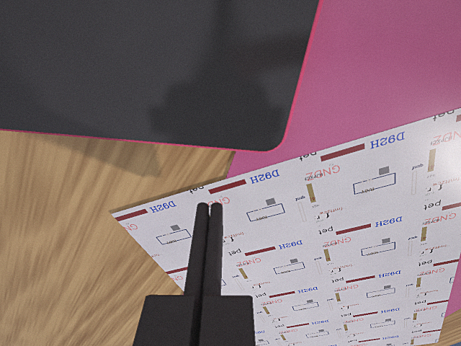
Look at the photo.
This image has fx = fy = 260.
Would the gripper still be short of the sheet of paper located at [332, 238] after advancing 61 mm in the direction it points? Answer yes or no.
No.
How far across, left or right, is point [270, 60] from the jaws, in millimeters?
right: 25
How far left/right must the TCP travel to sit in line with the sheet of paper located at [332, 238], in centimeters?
right: 7.9
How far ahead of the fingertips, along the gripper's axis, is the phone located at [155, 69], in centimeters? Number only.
1.5
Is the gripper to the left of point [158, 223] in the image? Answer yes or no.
No.
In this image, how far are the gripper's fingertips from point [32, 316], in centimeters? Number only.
24.1
